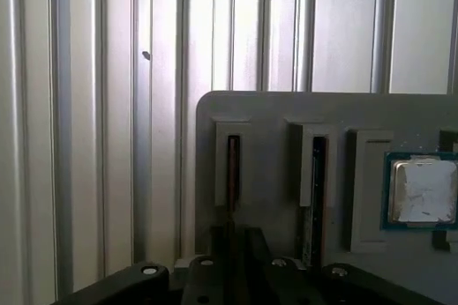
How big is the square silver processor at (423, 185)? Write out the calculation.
Physical size: about 3.2 cm
Edges: (421, 224), (426, 156)
Size in pixels = sqrt((426 - 421)^2 + (224 - 156)^2) = 68 px
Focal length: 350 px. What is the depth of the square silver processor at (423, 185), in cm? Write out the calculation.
Depth = focal length * physical size / size in pixels = 350 * 3.2 / 68 = 16.5 cm
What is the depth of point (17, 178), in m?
0.175
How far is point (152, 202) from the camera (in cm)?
17.7
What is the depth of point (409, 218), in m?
0.160
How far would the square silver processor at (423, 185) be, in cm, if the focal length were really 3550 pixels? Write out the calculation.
Depth = focal length * physical size / size in pixels = 3550 * 3.2 / 68 = 167.1 cm
